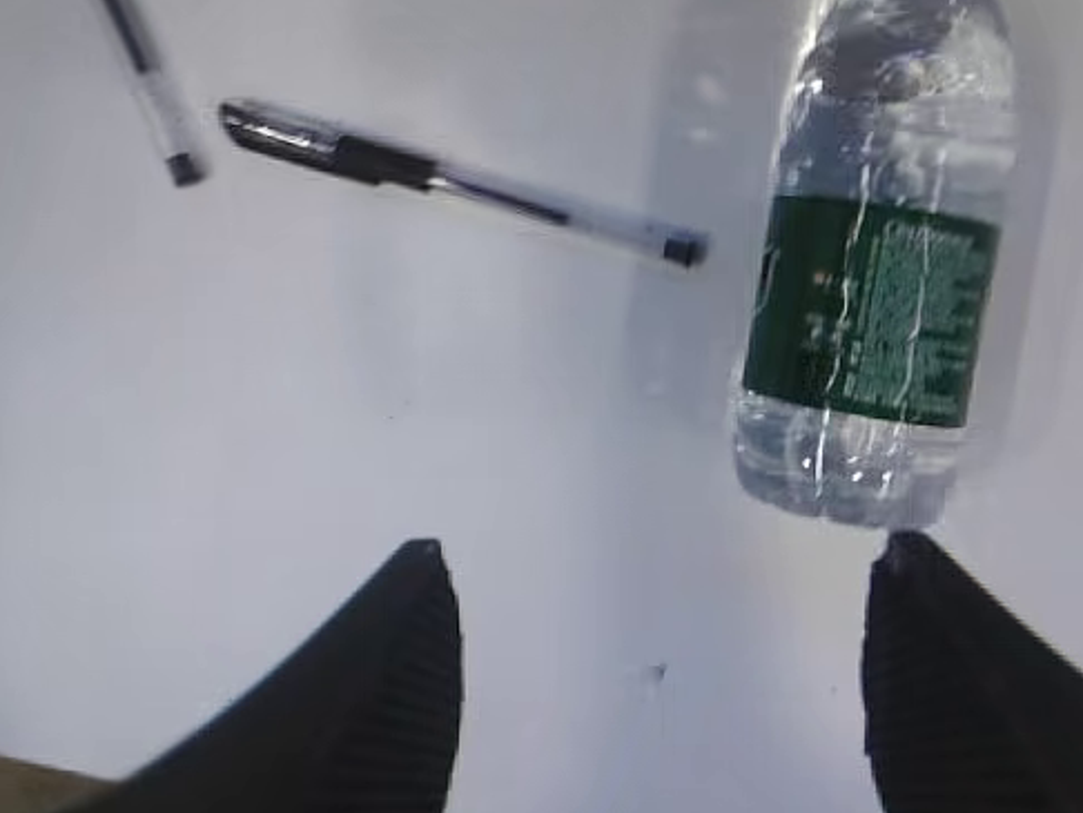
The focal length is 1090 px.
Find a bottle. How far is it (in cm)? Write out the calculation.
Position in the image: (899, 134)
Endpoints: (778, 158), (1004, 200)
Apparent span = √((1004 - 778)² + (200 - 158)²) = 230 px
Real span ≈ 5.8 cm
Depth = focal length × real span / apparent span = 1090 × 5.8 / 230 = 27.5 cm
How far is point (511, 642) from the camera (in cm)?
34.4
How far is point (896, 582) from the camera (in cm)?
10.5
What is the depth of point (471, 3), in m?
0.332
